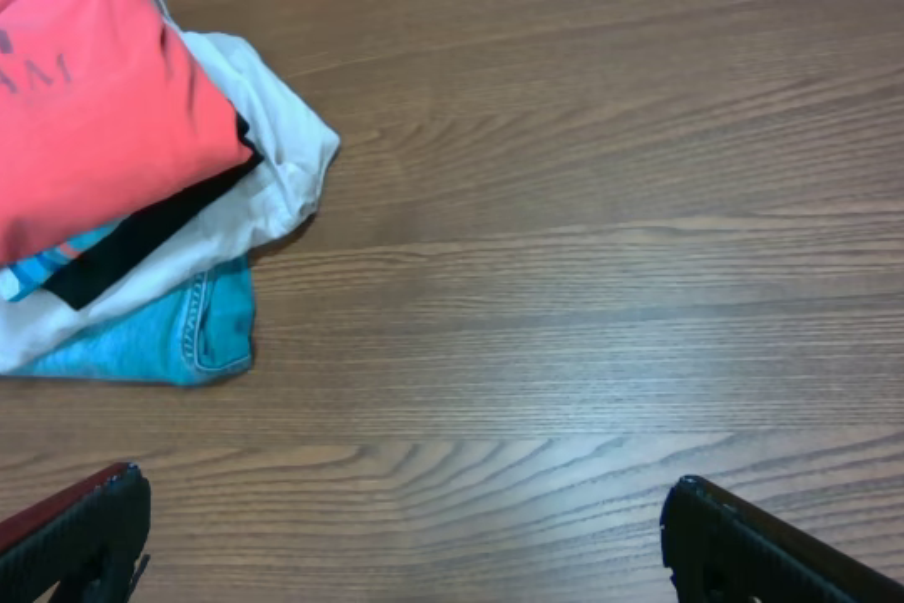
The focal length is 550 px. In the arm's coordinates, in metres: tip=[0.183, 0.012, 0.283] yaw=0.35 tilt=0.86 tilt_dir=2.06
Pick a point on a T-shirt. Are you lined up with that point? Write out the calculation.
T-shirt: at (41, 116)
Going straight down, the gripper lands at: (476, 521)
Error right in the picture ~ -0.247 m
Error up in the picture ~ 0.222 m
Picture right, in the arm's axes = (cos(yaw), sin(yaw)) = (cos(0.35), sin(0.35)) = (0.939, 0.343)
Picture up, in the arm's axes = (-sin(yaw), cos(yaw)) = (-0.343, 0.939)
Move = error right * picture right + error up * picture up = -0.247 * (0.939, 0.343) + 0.222 * (-0.343, 0.939) = (-0.308, 0.124) m
Target = tip + move = (0.183, 0.012) + (-0.308, 0.124) = (-0.125, 0.136) m
Length of the move = sqrt((-0.308)**2 + 0.124**2) = 0.332 m
Lined up (within 0.02 m)? 0.332 >= 0.02, so no
